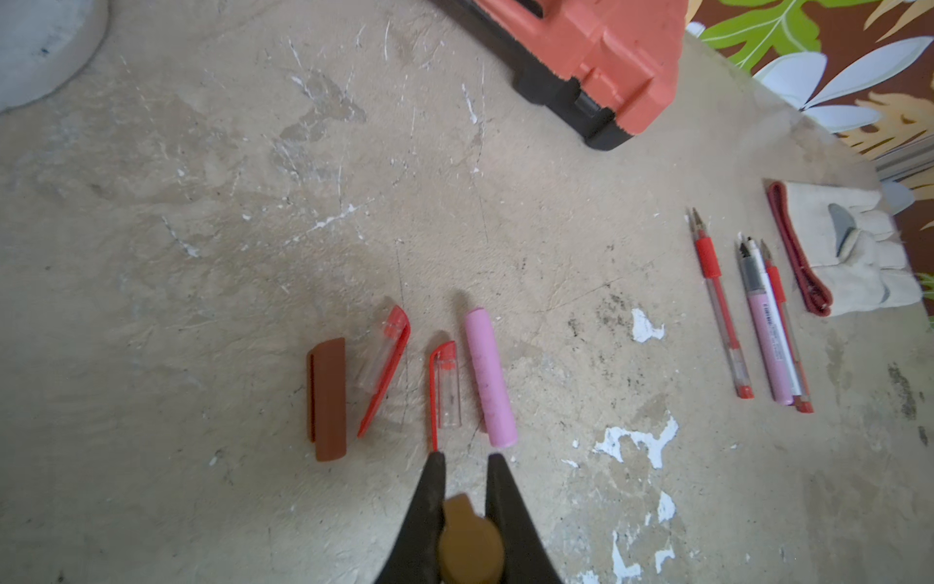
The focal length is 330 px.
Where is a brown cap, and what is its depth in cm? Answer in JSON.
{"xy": [327, 399], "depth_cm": 12.4}
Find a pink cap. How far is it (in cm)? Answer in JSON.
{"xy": [490, 376], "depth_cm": 14.6}
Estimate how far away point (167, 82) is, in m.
0.137
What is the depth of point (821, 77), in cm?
42.8
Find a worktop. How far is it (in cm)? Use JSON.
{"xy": [202, 253], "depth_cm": 12.8}
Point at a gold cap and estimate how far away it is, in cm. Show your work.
Position in the image: (470, 543)
Edge pixels: (439, 538), (501, 538)
Span in the image = 501 - 439 = 62 px
True span: about 1.2 cm
Distance = focal length * true span / span in the image = 330 * 1.2 / 62 = 6.4 cm
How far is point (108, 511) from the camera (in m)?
0.102
